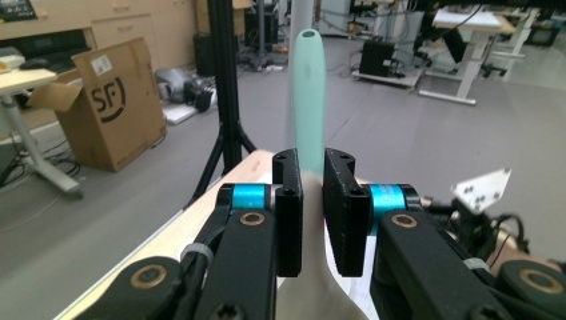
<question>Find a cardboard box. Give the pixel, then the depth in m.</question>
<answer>[110, 100], 1.56 m</answer>
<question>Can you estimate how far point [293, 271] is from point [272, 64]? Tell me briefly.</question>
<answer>I get 3.81 m.</answer>
